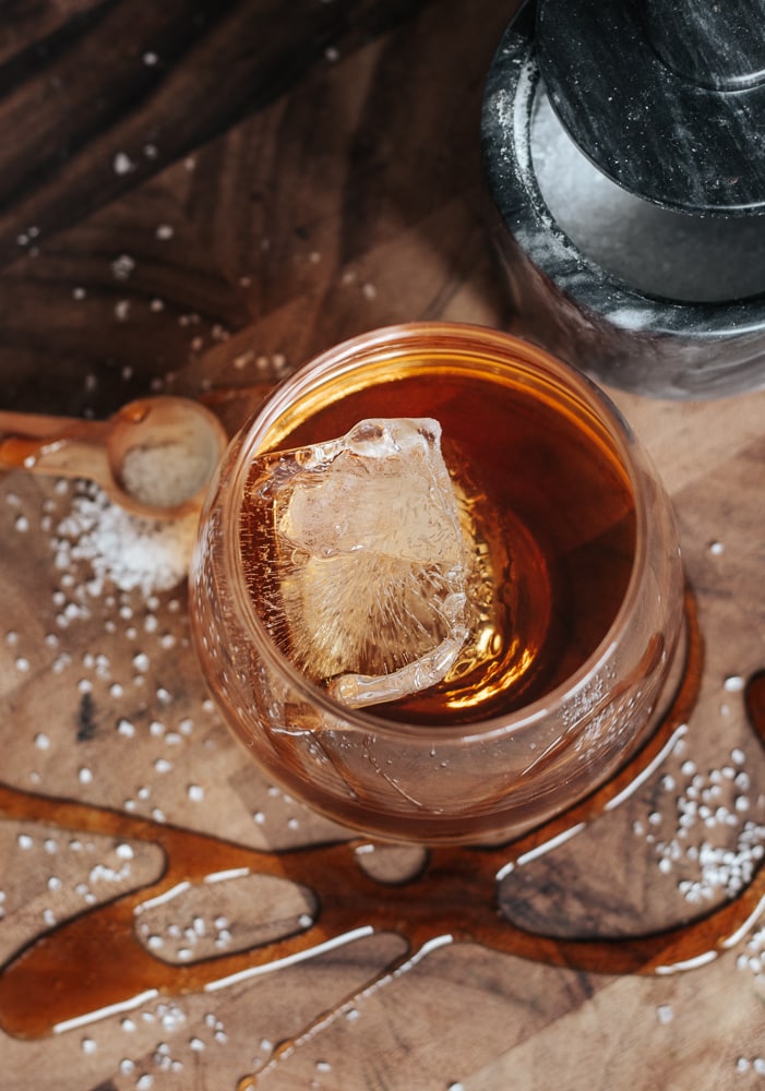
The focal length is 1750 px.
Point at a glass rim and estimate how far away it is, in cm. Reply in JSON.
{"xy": [349, 363], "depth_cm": 31.5}
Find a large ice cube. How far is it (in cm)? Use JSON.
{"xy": [367, 560], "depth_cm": 31.3}
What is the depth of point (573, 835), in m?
0.360
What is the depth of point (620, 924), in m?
0.358
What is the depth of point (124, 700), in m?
0.369
